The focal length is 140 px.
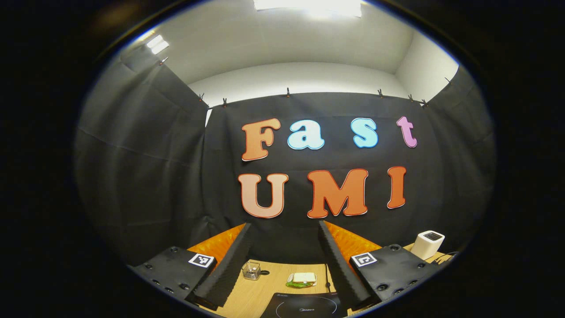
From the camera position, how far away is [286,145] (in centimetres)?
87.8

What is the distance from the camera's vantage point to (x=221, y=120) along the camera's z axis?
1024mm

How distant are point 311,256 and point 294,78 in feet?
8.725

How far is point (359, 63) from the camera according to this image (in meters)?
1.939

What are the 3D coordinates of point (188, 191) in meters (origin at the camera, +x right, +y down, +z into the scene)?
(-0.582, 0.204, 0.691)

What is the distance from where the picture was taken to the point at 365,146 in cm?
77.8

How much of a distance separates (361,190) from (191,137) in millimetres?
1140

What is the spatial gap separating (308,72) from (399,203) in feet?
8.473

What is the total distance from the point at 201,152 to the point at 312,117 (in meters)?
0.828

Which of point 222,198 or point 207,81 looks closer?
point 222,198

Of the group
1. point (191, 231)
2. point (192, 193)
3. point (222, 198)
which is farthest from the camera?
point (222, 198)

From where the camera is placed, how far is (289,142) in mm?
880

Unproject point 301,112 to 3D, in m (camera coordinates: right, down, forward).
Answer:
(0.107, -0.389, 0.935)

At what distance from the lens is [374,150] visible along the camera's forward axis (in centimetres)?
75.7

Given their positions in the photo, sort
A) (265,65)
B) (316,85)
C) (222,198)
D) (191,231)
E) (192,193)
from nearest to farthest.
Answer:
(191,231), (192,193), (222,198), (316,85), (265,65)

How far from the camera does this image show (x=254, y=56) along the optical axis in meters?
1.948

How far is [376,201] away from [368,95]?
907mm

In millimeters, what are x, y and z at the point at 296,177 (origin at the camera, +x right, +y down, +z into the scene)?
(60, 102, 806)

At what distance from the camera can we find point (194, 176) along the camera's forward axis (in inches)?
30.59

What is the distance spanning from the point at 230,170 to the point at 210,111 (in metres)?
0.680

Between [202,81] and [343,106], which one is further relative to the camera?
[202,81]

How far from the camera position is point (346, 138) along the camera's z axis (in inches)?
32.19

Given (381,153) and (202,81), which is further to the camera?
(202,81)
